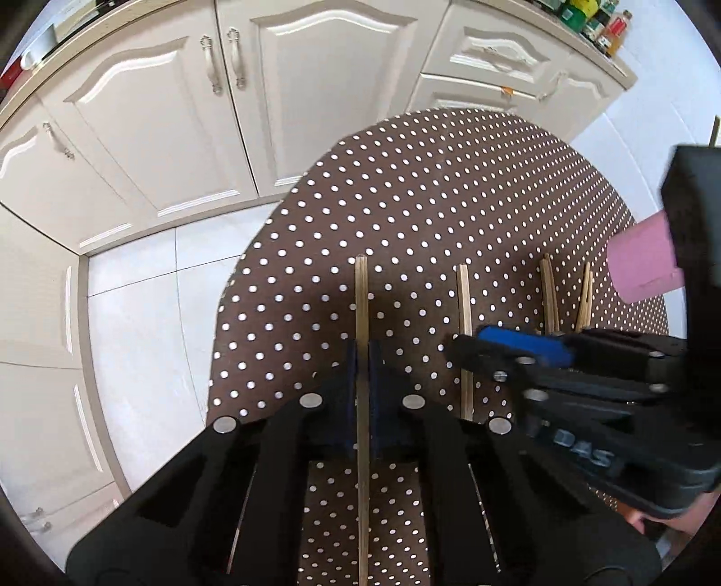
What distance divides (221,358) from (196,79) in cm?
51.1

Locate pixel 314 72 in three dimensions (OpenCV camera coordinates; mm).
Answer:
(-93, -401, 429)

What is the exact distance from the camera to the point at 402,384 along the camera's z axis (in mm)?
88

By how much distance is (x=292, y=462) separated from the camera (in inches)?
2.10

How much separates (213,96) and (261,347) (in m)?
0.526

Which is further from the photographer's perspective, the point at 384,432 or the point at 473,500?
the point at 384,432

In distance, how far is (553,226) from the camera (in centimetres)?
20.0

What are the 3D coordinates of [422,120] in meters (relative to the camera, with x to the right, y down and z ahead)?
(0.050, -0.132, 0.203)

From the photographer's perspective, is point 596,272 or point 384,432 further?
point 596,272

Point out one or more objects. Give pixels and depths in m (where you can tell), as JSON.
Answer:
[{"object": "pink cylinder", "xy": [642, 266]}, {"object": "cream kitchen cabinets", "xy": [149, 117], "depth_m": 0.367}]

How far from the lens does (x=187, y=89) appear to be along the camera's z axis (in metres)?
0.353

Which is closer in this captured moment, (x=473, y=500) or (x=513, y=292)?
(x=473, y=500)

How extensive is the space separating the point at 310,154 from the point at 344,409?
2.393 ft

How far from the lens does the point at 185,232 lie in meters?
0.820

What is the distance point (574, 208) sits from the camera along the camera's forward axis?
21.4cm

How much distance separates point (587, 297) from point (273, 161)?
730 mm

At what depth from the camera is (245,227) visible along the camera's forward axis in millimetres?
859

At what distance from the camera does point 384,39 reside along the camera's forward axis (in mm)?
378
